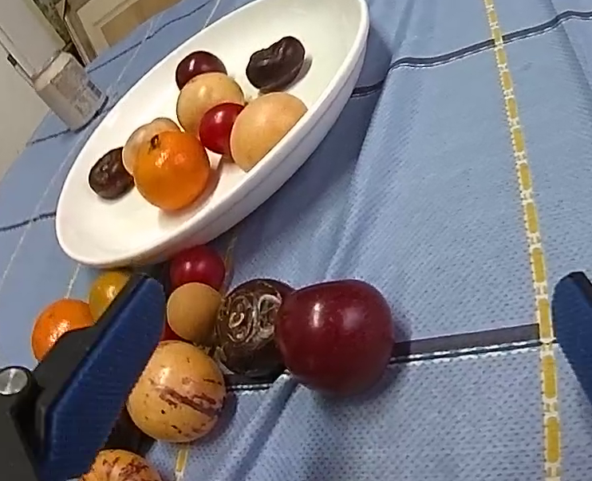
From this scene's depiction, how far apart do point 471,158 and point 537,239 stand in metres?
0.05

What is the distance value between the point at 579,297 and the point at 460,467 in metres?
0.07

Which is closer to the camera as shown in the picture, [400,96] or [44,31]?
[400,96]

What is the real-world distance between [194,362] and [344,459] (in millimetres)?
70

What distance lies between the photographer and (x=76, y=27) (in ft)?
4.87

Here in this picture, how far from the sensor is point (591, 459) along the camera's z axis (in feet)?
0.37

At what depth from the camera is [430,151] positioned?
0.22 m

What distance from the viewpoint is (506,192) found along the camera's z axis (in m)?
0.18

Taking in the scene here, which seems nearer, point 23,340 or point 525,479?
point 525,479

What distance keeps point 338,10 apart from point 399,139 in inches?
4.99

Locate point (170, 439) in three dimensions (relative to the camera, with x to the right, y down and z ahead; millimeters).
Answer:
(-53, 83, 186)

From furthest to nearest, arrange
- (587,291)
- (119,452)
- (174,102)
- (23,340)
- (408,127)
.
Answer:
1. (174,102)
2. (23,340)
3. (408,127)
4. (119,452)
5. (587,291)

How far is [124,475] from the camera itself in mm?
171

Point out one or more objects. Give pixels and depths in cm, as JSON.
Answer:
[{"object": "dark red plum", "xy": [337, 333], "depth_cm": 15.2}]

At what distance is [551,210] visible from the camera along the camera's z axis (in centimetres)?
16.4

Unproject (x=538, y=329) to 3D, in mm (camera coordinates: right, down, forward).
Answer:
(77, 32, 145)

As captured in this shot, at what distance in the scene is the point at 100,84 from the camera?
25.17 inches

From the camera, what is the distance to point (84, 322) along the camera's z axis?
0.24 m
